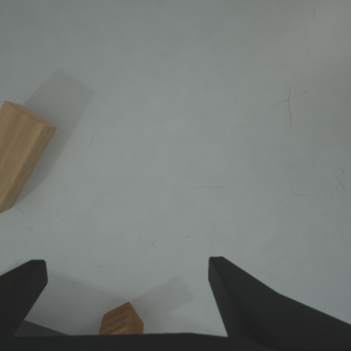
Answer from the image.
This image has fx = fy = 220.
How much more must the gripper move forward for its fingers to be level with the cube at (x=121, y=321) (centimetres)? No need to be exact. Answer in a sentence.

Looking down the gripper's axis, the fingertips are behind the cube at (x=121, y=321) by 6 cm.

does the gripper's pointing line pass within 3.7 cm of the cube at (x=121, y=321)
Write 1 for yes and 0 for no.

0

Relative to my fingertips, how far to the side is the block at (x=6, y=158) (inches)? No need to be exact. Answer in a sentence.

The side-to-side move that centers the gripper on the block at (x=6, y=158) is 3 in to the left.

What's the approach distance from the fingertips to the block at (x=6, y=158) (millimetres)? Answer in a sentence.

Depth-wise, along the approach, the block at (x=6, y=158) lies in front of the fingers by 67 mm.

